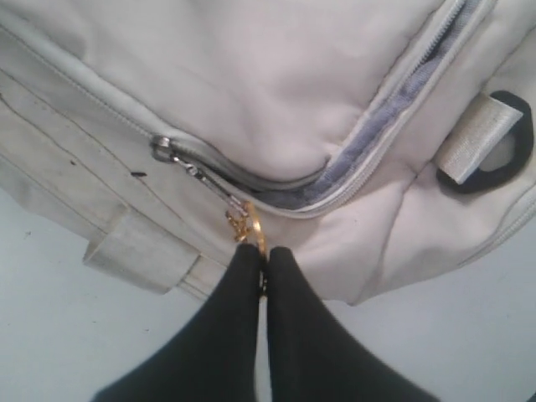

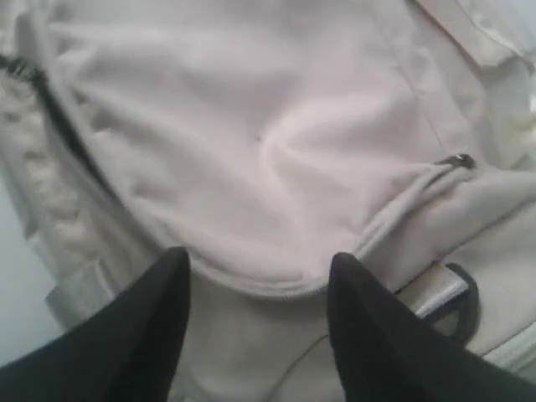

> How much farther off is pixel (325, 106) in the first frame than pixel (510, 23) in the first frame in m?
Subtracting the depth of pixel (510, 23) in the first frame from that of pixel (325, 106) in the first frame gives 0.037 metres.
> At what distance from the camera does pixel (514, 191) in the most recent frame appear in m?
Measured from the camera, pixel (514, 191) in the most recent frame is 0.231 metres away.
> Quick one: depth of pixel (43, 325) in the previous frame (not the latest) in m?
From where the picture was taken, pixel (43, 325) in the previous frame (not the latest) is about 0.315 metres away.
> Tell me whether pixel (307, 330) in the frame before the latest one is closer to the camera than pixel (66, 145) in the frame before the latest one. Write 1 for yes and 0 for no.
1
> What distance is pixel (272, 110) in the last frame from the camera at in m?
The z-distance from the camera to pixel (272, 110) in the last frame is 0.295 metres.
